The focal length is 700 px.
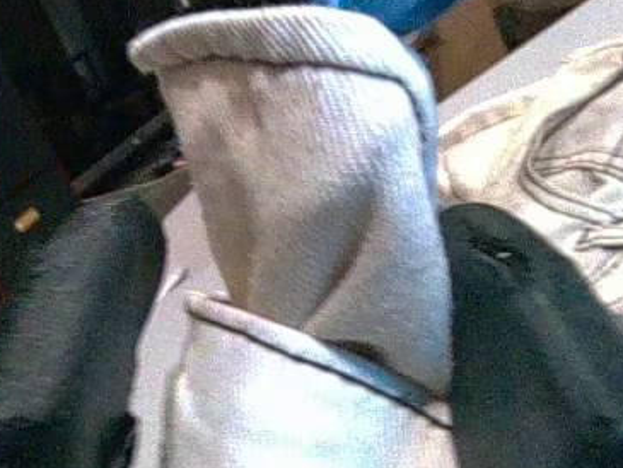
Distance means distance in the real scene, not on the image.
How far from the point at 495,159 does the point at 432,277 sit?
29.8 cm

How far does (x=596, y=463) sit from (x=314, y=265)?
34 millimetres

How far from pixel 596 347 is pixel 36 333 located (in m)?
0.053

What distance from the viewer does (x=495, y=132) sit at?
398 millimetres

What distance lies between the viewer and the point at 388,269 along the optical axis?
80 mm

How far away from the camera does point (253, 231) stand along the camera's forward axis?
0.087 meters

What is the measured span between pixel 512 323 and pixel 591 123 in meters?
0.291

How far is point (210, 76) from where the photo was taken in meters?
0.084

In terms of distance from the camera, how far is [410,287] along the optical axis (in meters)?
0.081

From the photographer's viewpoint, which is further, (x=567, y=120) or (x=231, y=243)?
(x=567, y=120)

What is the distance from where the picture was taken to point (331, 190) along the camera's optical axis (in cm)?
7.9

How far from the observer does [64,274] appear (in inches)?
2.86

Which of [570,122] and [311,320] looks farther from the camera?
[570,122]

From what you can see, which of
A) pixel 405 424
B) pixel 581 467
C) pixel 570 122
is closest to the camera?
pixel 581 467

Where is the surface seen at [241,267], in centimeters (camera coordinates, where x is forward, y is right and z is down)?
(9.1, -0.9, 0.4)

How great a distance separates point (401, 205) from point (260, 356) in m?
0.025

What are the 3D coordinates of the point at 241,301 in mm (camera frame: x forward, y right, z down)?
(92, -10, 9)

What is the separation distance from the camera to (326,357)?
84mm

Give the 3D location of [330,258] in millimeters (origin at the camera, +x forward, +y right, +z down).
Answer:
(82, 2, 3)

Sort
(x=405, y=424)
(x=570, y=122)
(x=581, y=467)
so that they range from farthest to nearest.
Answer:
(x=570, y=122)
(x=405, y=424)
(x=581, y=467)

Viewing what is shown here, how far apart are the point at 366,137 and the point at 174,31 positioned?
28 millimetres

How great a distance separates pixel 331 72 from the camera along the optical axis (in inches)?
2.92
